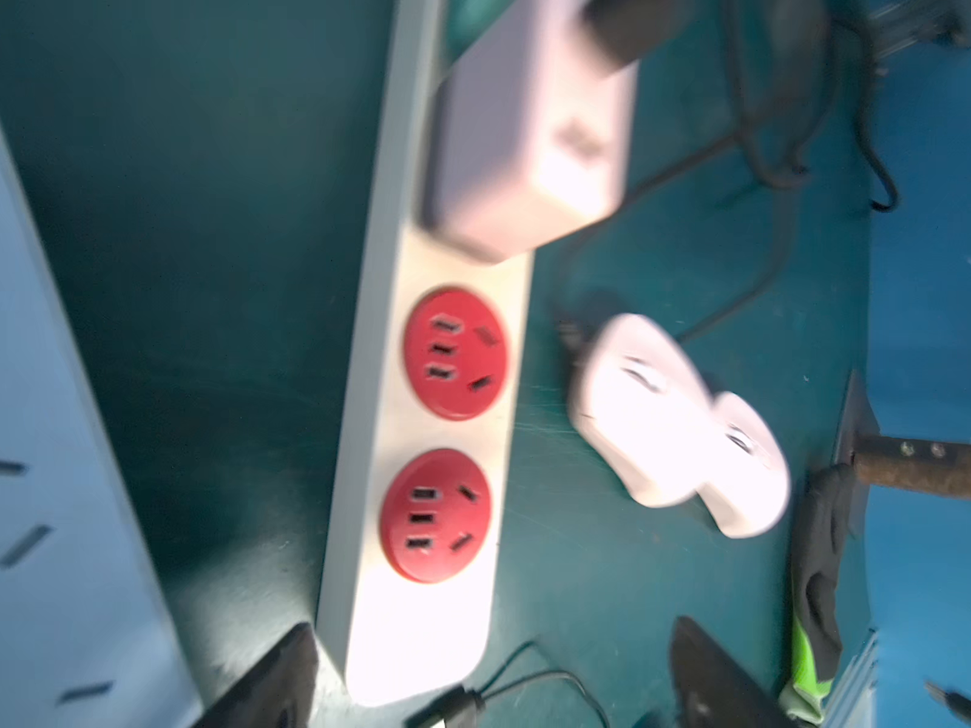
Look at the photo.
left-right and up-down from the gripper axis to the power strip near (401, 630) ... left by 2.5cm; down by 1.4cm
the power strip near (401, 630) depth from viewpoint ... 10.9cm
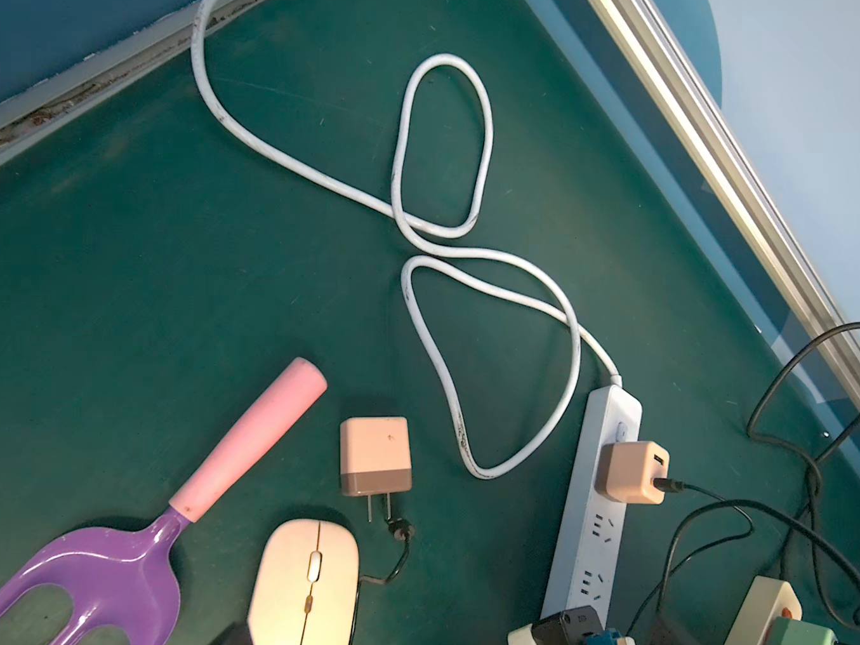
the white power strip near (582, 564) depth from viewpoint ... 31.9cm
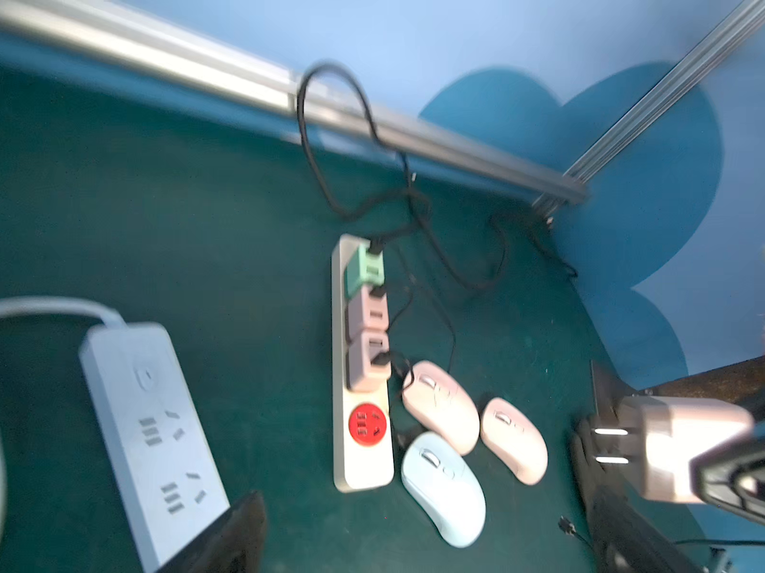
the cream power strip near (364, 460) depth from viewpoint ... 27.2cm
